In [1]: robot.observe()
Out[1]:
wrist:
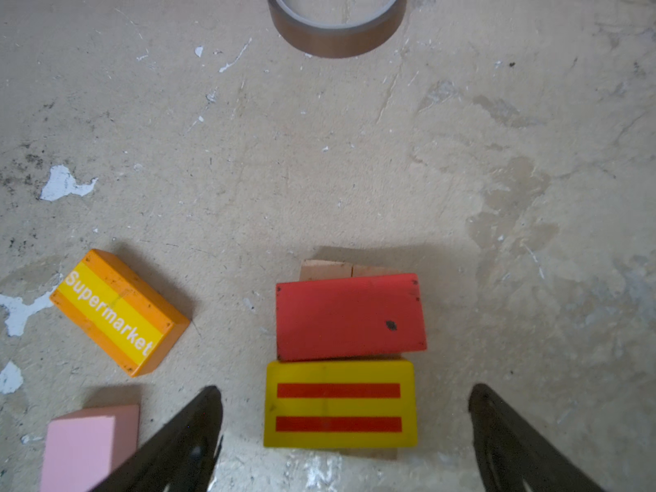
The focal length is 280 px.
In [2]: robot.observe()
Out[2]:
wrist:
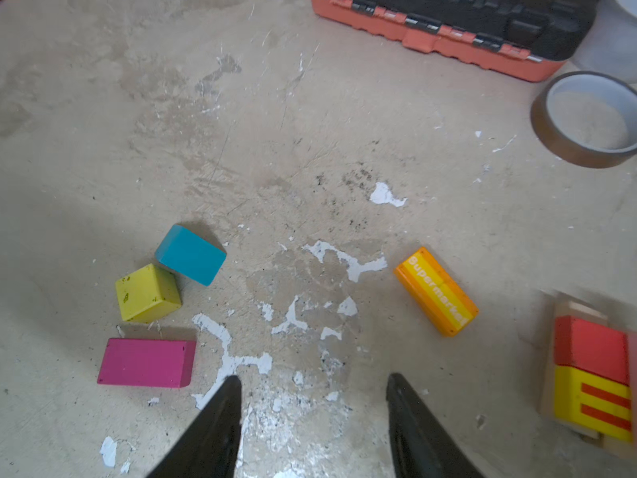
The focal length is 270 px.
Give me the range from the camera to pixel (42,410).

19.3 centimeters.

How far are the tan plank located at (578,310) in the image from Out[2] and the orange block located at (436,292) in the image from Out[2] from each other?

9.6 centimeters.

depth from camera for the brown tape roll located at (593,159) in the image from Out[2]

23.7 centimeters.

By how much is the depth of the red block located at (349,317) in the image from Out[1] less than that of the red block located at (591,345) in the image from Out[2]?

5.8 centimeters.

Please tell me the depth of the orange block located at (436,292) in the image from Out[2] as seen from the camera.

19.8 centimeters.

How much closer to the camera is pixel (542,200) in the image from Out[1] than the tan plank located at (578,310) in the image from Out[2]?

4.5 centimeters.

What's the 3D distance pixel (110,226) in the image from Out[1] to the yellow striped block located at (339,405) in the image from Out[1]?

15.2 centimeters.

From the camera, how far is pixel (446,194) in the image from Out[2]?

23.9 centimeters.

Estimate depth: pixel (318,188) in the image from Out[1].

15.7 centimeters.

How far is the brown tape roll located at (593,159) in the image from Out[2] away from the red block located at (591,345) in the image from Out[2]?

15.8 centimeters.

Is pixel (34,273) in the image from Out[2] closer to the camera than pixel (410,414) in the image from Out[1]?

No.

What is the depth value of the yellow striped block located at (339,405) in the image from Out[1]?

10.7 centimeters.

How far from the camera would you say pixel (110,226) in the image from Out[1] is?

16.2 centimeters.

